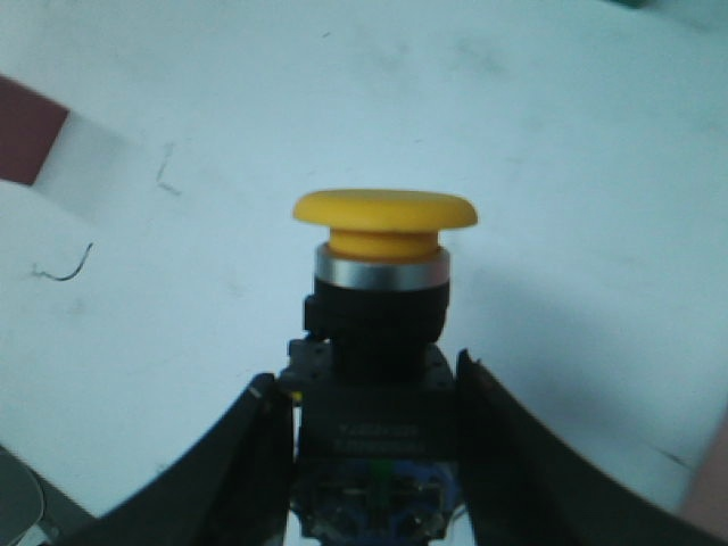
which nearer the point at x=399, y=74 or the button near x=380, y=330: the button near x=380, y=330
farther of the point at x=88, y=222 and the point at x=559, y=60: the point at x=88, y=222
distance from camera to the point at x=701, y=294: 277 mm
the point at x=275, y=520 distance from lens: 97 mm
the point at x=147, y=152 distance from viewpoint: 357 mm
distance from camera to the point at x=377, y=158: 322 mm
